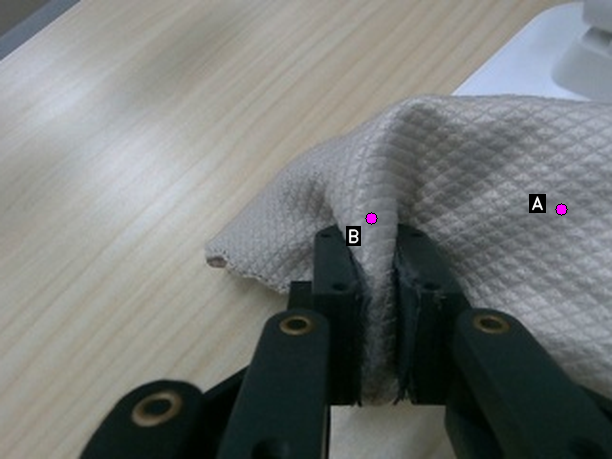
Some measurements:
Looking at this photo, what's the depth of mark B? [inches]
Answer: 3.1 inches
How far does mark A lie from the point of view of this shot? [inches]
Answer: 3.0 inches
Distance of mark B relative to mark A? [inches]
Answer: 1.5 inches
